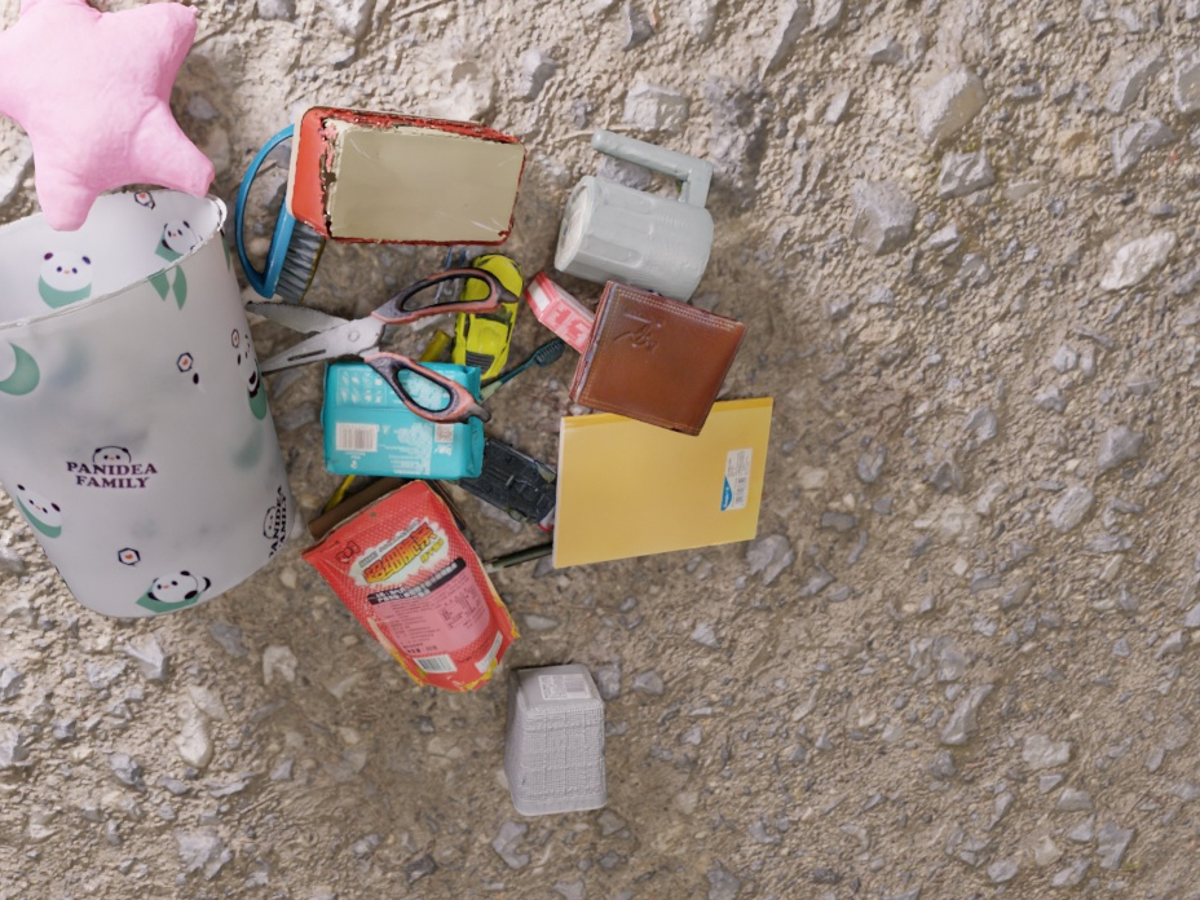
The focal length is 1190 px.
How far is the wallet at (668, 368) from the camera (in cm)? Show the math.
Endpoints: (590, 339), (723, 384)
True size ~ 11.1 cm
Size in pixels = sqrt((723 - 590)**2 + (384 - 339)**2) = 140 px
Distance from the camera = focal length * true size / size in pixels = 1190 * 11.1 / 140 = 94.3 cm
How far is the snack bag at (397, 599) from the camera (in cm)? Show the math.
Endpoints: (340, 503), (492, 676)
True size ~ 20.0 cm
Size in pixels = sqrt((492 - 340)**2 + (676 - 503)**2) = 230 px
Distance from the camera = focal length * true size / size in pixels = 1190 * 20.0 / 230 = 103.5 cm
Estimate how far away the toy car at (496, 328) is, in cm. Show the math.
Endpoints: (510, 258), (481, 381)
True size ~ 10.4 cm
Size in pixels = sqrt((510 - 481)**2 + (381 - 258)**2) = 126 px
Distance from the camera = focal length * true size / size in pixels = 1190 * 10.4 / 126 = 98.2 cm
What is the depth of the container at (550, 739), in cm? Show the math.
Endpoints: (555, 666), (555, 813)
True size ~ 14.1 cm
Size in pixels = 813 - 666 = 147 px
Distance from the camera = focal length * true size / size in pixels = 1190 * 14.1 / 147 = 114.1 cm
